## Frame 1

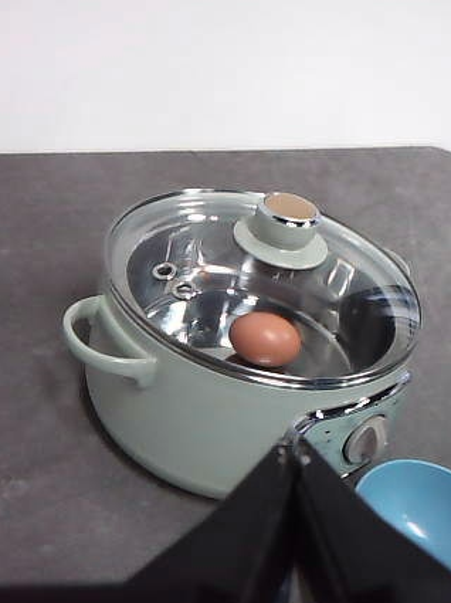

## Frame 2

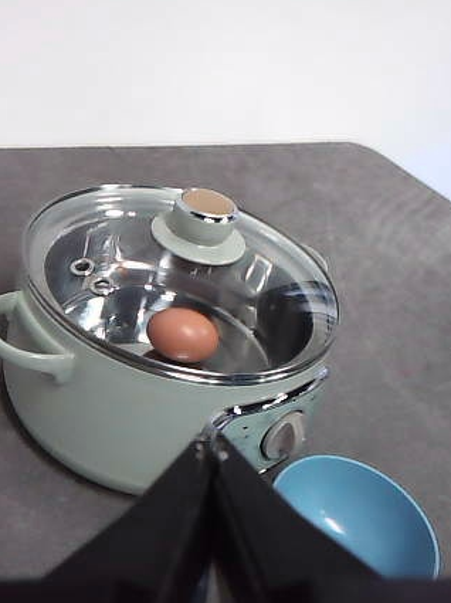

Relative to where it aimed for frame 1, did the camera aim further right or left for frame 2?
Right.
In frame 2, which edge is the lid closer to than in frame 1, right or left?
Left.
